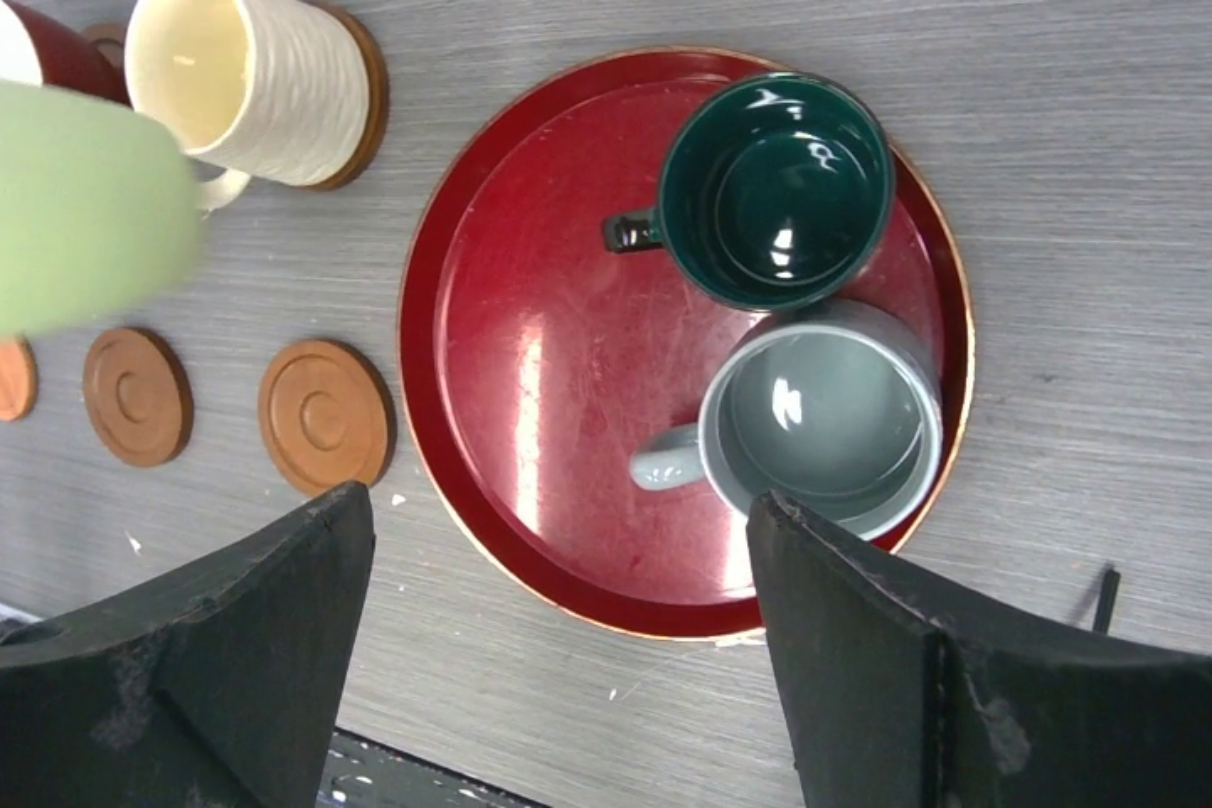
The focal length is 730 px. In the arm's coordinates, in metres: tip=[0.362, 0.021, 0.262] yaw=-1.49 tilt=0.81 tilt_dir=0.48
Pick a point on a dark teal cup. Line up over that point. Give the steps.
Dark teal cup: pixel (768, 217)
Where the gripper would land: (719, 402)
Gap right in the image ≈ 0.009 m
Gap up in the image ≈ 0.083 m
Image right, in the arm's axes = (cos(yaw), sin(yaw)) = (cos(-1.49), sin(-1.49)) = (0.081, -0.997)
Image up, in the arm's axes = (-sin(yaw), cos(yaw)) = (0.997, 0.081)
Move = gap right * image right + gap up * image up = 0.009 * (0.081, -0.997) + 0.083 * (0.997, 0.081) = (0.083, -0.002) m
New position = tip + move = (0.362, 0.021) + (0.083, -0.002) = (0.445, 0.019) m
Length of the move = sqrt(0.083^2 + (-0.002)^2) = 0.083 m
Lined up to begin with (within 0.02 m)? 0.083 >= 0.02, so no
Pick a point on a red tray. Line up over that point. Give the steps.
Red tray: pixel (564, 344)
Where the gripper would land: (719, 402)
Gap right in the image ≈ -0.105 m
Gap up in the image ≈ 0.019 m
Image right, in the arm's axes = (cos(yaw), sin(yaw)) = (cos(-1.49), sin(-1.49)) = (0.081, -0.997)
Image up, in the arm's axes = (-sin(yaw), cos(yaw)) = (0.997, 0.081)
Move = gap right * image right + gap up * image up = -0.105 * (0.081, -0.997) + 0.019 * (0.997, 0.081) = (0.010, 0.106) m
New position = tip + move = (0.362, 0.021) + (0.010, 0.106) = (0.372, 0.127) m
Length of the move = sqrt(0.010^2 + 0.106^2) = 0.106 m
Lined up to begin with (within 0.02 m)? 0.106 >= 0.02, so no
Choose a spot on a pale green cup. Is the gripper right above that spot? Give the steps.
Pale green cup: pixel (34, 219)
Where the gripper would land: (719, 402)
Gap right in the image ≈ -0.173 m
Gap up in the image ≈ 0.065 m
Image right, in the arm's axes = (cos(yaw), sin(yaw)) = (cos(-1.49), sin(-1.49)) = (0.081, -0.997)
Image up, in the arm's axes = (-sin(yaw), cos(yaw)) = (0.997, 0.081)
Move = gap right * image right + gap up * image up = -0.173 * (0.081, -0.997) + 0.065 * (0.997, 0.081) = (0.051, 0.178) m
New position = tip + move = (0.362, 0.021) + (0.051, 0.178) = (0.413, 0.199) m
Length of the move = sqrt(0.051^2 + 0.178^2) = 0.185 m
Lined up (within 0.02 m)? 0.185 >= 0.02, so no
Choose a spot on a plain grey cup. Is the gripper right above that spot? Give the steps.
Plain grey cup: pixel (817, 428)
Where the gripper would land: (719, 402)
Gap right in the image ≈ 0.035 m
Gap up in the image ≈ -0.020 m
Image right, in the arm's axes = (cos(yaw), sin(yaw)) = (cos(-1.49), sin(-1.49)) = (0.081, -0.997)
Image up, in the arm's axes = (-sin(yaw), cos(yaw)) = (0.997, 0.081)
Move = gap right * image right + gap up * image up = 0.035 * (0.081, -0.997) + (-0.020) * (0.997, 0.081) = (-0.017, -0.037) m
New position = tip + move = (0.362, 0.021) + (-0.017, -0.037) = (0.345, -0.016) m
Length of the move = sqrt((-0.017)^2 + (-0.037)^2) = 0.041 m
Lined up (within 0.02 m)? 0.041 >= 0.02, so no
